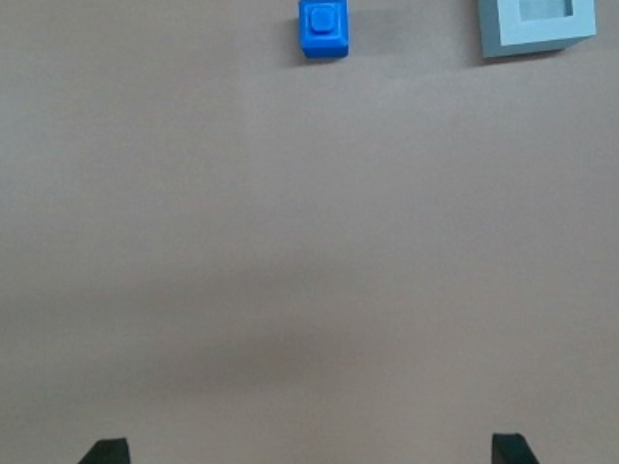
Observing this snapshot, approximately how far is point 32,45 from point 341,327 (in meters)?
0.448

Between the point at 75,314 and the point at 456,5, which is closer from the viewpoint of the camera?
the point at 456,5

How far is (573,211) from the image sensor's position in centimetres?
64.9

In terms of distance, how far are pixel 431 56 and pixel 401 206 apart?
16.4cm

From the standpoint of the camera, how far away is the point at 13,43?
2.179 feet

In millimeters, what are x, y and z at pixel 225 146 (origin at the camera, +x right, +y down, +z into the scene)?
(-89, -92, 664)

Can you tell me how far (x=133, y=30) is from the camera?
0.655 metres

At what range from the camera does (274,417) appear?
2.290 feet

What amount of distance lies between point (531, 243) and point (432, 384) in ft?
0.631

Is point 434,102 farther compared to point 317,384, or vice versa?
point 317,384

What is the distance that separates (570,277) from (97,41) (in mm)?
573

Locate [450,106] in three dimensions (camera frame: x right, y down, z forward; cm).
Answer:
(15.2, -13.5, 64.4)

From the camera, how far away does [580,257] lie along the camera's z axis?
654 millimetres

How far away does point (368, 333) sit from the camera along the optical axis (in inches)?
26.73

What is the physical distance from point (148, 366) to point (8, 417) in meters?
0.171

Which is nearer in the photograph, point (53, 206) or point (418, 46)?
point (418, 46)

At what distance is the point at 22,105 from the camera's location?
672 millimetres

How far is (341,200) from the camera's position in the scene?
66.4 centimetres

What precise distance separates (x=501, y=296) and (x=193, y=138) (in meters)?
0.378

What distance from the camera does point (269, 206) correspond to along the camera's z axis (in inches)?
26.35

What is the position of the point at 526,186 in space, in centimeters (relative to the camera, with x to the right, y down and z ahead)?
(23.7, -5.0, 64.9)
